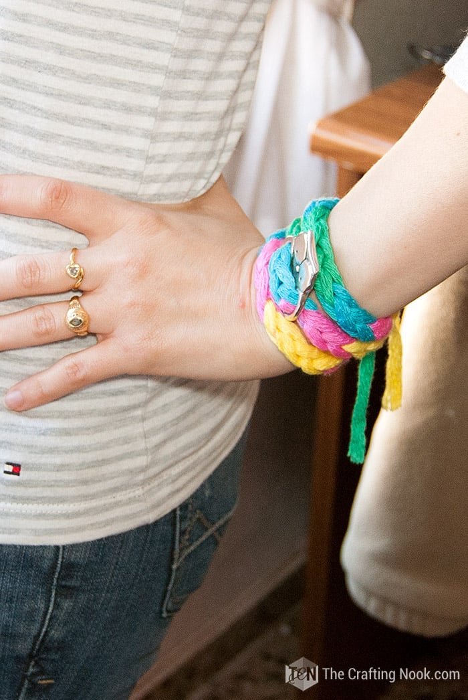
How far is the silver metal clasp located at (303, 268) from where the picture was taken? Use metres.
0.451 m from the camera.
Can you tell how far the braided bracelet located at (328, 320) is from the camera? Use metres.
Roughly 0.456 m.
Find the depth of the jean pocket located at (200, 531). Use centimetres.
Close to 53.8 cm.
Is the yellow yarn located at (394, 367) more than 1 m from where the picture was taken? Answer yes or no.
No
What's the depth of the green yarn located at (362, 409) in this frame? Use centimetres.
I'd estimate 50.9 cm.
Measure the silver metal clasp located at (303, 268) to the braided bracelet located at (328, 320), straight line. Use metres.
approx 0.024 m
